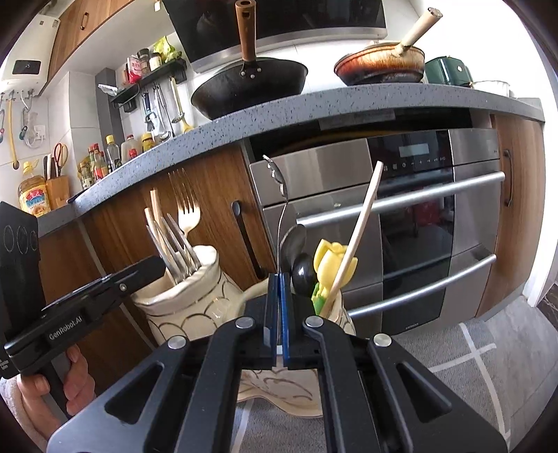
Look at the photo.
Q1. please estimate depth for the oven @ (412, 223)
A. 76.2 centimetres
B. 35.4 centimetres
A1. B. 35.4 centimetres

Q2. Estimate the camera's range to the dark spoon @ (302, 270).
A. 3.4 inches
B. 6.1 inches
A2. B. 6.1 inches

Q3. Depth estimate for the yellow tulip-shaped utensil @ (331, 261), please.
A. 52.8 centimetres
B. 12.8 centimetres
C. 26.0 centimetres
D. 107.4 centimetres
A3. B. 12.8 centimetres

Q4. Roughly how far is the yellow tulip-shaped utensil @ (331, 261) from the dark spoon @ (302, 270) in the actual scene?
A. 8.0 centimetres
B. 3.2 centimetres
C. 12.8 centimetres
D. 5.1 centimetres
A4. B. 3.2 centimetres

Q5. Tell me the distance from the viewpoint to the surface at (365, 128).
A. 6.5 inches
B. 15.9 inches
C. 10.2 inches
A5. B. 15.9 inches

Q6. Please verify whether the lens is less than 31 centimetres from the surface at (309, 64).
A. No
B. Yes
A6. A. No

